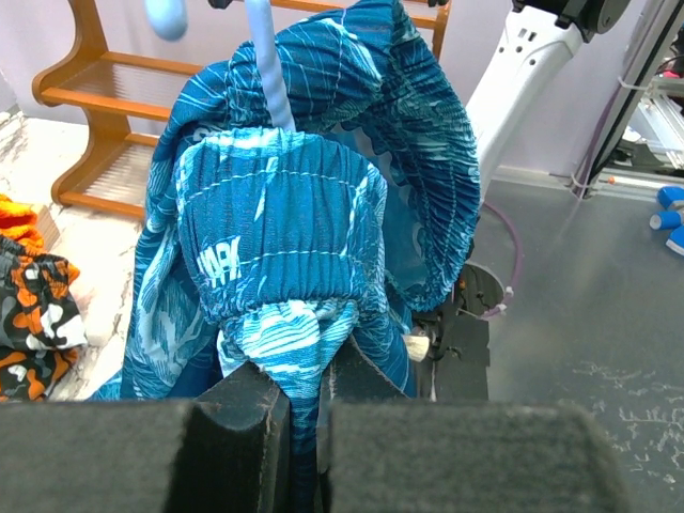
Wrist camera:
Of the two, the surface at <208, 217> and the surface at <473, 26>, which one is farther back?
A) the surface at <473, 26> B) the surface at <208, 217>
A

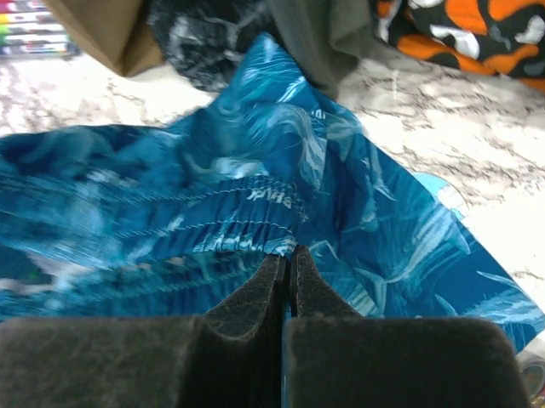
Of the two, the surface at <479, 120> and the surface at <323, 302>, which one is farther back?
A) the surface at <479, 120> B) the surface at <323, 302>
A

